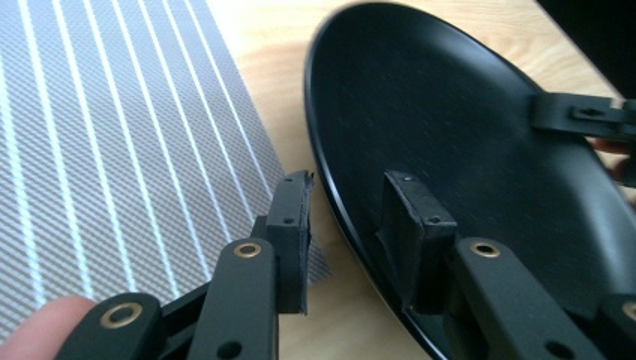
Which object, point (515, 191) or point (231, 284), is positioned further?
point (515, 191)

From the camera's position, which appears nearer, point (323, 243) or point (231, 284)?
point (231, 284)

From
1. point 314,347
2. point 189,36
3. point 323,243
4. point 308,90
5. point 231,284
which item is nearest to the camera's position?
point 231,284

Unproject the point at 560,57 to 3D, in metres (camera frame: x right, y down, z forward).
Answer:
(0.302, -0.153, 0.402)

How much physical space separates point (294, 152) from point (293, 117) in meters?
0.023

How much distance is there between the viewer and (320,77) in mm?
133

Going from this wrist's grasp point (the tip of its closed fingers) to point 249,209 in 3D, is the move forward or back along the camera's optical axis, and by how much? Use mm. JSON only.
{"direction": "forward", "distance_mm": 36}

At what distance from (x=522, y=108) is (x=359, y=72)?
0.121m

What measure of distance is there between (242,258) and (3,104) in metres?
0.132

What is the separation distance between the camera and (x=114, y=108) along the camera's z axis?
145 millimetres

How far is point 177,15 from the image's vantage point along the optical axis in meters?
0.185

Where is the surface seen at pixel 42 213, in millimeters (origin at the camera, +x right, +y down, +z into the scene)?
(-100, 12, 117)

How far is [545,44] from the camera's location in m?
0.402

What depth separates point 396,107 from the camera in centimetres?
18.0

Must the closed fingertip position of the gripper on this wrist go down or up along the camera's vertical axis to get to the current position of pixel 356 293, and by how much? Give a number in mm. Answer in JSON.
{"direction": "down", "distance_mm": 46}

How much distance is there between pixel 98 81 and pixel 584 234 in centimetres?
26.4

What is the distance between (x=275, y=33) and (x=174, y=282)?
0.163 m

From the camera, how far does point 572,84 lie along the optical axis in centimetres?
37.8

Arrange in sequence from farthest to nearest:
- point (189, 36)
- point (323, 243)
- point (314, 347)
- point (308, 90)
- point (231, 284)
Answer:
point (189, 36) > point (323, 243) > point (314, 347) > point (308, 90) > point (231, 284)

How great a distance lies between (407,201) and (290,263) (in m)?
0.034

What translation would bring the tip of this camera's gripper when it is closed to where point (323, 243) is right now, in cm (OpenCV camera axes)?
(-0.7, 2.3, 4.5)

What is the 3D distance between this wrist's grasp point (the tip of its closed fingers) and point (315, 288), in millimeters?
54

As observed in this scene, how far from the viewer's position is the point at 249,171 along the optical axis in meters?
0.158

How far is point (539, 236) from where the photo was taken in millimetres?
178

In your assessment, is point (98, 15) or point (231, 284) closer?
point (231, 284)

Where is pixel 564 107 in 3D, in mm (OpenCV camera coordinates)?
(153, -45, 201)

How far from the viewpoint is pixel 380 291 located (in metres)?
0.088
